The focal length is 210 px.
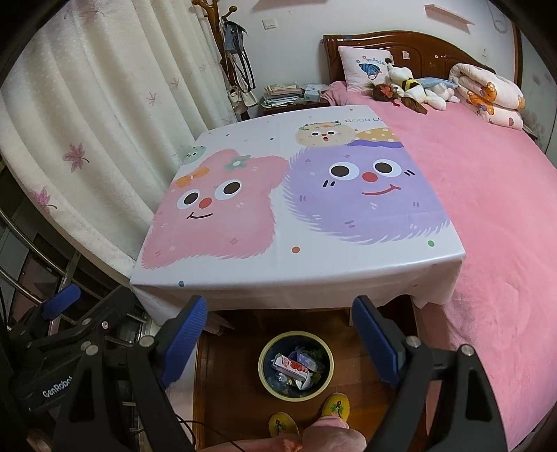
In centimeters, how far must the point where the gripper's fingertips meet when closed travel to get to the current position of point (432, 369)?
9.6

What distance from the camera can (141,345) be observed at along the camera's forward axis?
0.07m

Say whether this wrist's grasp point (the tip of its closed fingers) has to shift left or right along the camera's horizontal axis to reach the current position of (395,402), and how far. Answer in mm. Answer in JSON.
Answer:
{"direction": "right", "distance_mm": 37}

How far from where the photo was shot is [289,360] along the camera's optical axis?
0.69m

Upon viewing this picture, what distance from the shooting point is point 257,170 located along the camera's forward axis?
493 mm

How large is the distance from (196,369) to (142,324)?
32.3 centimetres

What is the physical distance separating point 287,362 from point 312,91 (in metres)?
1.51

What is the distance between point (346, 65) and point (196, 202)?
4.467ft

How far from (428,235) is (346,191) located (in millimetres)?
179

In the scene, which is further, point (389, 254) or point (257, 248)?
point (257, 248)

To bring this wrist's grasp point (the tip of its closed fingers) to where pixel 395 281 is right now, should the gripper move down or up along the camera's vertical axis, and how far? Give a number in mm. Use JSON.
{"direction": "down", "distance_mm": 33}

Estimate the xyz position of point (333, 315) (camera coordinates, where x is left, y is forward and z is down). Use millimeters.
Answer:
(-239, 879, 337)

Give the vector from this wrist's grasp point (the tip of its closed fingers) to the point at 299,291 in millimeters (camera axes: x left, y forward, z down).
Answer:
(-32, 210, 49)

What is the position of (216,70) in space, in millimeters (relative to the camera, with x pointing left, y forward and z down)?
(365, 918, -984)

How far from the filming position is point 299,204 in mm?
399

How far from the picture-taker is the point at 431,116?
78.4 cm

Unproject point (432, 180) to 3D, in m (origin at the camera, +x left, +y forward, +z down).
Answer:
(-0.484, 0.531, -0.185)

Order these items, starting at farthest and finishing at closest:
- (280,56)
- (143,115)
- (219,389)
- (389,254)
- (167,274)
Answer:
(280,56), (219,389), (143,115), (167,274), (389,254)

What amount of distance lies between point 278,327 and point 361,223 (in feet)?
2.33

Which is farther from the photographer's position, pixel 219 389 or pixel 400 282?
pixel 219 389

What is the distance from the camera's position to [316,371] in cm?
66.6

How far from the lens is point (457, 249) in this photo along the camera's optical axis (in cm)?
26.9

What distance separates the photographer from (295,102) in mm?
1176

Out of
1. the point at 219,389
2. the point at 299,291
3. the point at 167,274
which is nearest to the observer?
the point at 299,291

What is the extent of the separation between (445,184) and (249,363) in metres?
1.03

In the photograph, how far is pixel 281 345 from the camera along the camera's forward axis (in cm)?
69.3

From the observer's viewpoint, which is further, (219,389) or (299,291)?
(219,389)
